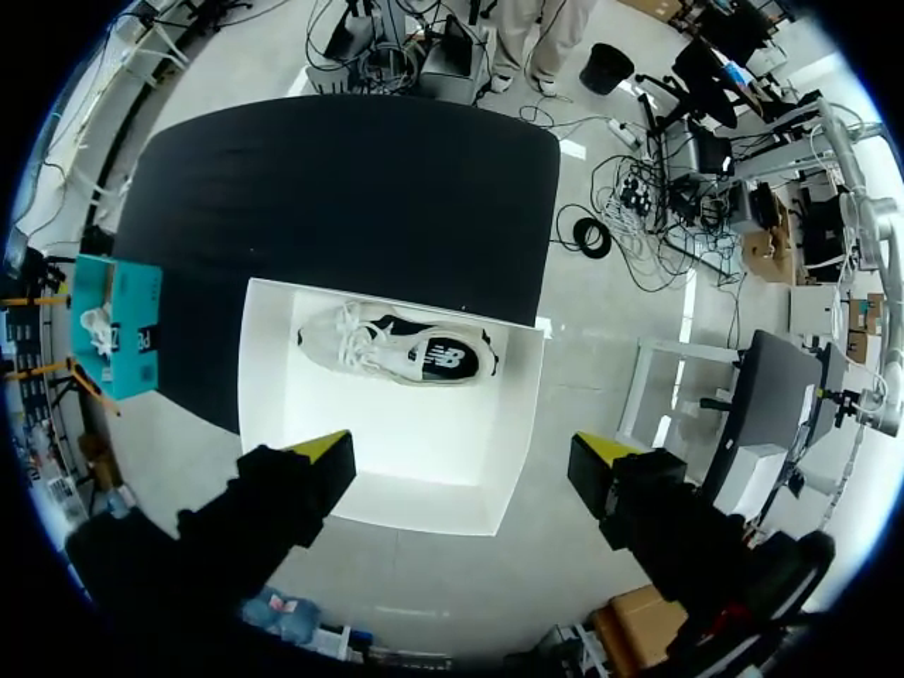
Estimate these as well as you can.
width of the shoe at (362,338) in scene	8.4 cm
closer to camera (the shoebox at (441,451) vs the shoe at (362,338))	The shoe
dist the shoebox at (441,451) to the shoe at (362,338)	24.0 cm
